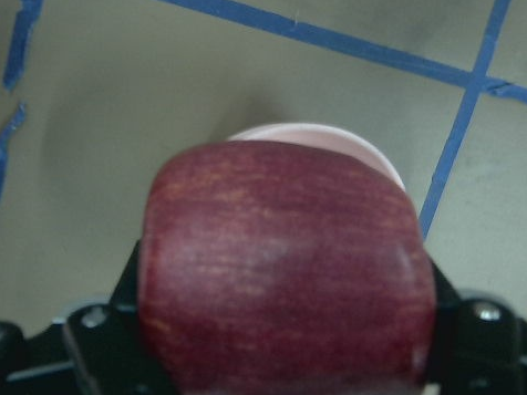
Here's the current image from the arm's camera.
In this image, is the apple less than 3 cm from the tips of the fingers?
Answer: No
